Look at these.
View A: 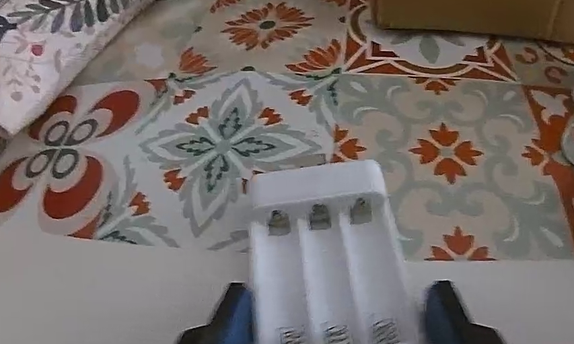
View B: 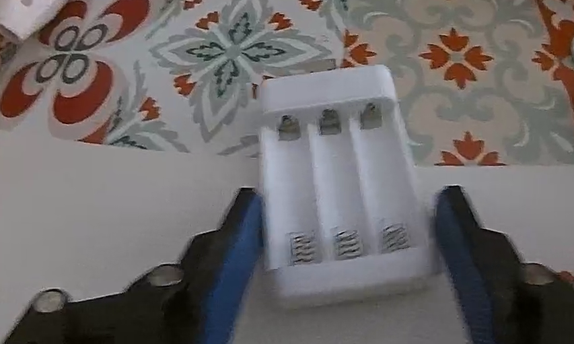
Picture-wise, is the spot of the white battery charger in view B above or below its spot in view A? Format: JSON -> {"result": "above"}
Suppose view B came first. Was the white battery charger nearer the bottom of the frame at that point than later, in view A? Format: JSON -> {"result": "no"}
